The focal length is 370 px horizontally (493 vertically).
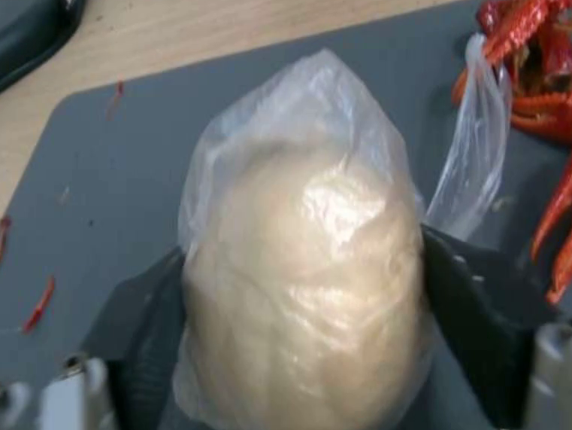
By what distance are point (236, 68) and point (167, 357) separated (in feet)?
0.576

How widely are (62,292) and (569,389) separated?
19.0 centimetres

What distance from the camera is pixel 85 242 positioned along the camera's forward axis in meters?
0.185

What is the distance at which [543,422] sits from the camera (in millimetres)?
80

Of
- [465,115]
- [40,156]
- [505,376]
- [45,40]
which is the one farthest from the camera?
[45,40]

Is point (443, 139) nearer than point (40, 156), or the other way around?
point (443, 139)

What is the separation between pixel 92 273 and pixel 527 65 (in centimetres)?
21.7

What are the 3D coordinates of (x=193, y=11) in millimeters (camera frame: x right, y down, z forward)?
(-77, -127, 304)

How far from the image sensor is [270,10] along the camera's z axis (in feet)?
0.927

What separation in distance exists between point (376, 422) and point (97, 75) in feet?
0.897

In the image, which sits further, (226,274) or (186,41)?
(186,41)

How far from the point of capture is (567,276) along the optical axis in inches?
4.70

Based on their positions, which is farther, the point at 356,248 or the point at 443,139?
the point at 443,139

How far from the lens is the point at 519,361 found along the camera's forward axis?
8.4 cm

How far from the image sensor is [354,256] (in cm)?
10.0

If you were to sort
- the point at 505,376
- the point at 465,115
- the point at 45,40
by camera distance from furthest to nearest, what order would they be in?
the point at 45,40
the point at 465,115
the point at 505,376

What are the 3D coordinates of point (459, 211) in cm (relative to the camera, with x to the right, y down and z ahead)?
(6.8, -0.1, 14.6)

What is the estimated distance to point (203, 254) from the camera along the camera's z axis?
0.112m

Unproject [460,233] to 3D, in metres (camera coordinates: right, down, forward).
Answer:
(0.066, 0.005, 0.140)

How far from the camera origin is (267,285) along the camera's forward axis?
0.321ft

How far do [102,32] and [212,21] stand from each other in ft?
0.346

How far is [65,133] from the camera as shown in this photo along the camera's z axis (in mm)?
241

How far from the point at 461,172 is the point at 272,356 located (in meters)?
0.103
